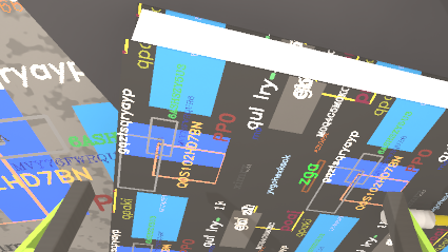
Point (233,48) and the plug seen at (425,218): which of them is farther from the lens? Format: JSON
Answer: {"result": "plug seen at (425,218)"}
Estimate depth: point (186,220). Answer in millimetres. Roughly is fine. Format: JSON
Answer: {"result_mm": 199}
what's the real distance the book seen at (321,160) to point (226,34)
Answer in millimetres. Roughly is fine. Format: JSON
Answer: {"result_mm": 69}
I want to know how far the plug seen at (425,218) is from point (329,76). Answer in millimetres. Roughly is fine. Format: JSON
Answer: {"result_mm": 101}
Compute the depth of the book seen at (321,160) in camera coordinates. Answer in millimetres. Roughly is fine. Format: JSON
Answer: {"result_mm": 169}
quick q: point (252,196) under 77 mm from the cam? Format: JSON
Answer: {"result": false}
